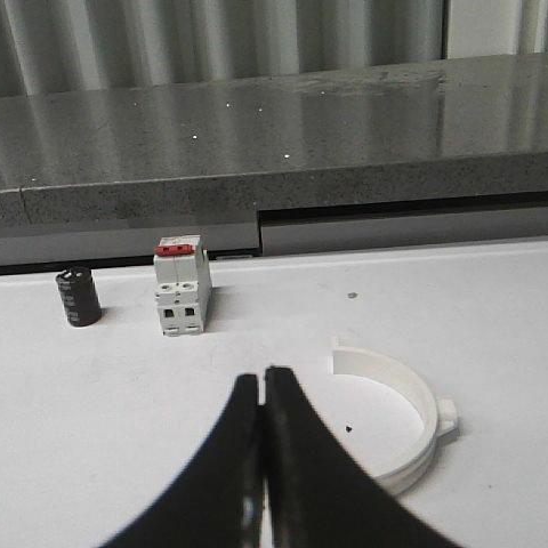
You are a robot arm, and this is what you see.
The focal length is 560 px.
How far is the breaker from the closed-fingertip point along each camera axis (x right, y down, z forward)? Report x, y, z in centimetres, measured from the fingertips.
=> (-6.8, -3.5, 34.6)
Where does the cylinder lie, in centimetres, relative to the point between the gripper's closed fingertips? Use camera axes x right, y down, z forward.
=> (-16.1, -1.0, 37.1)
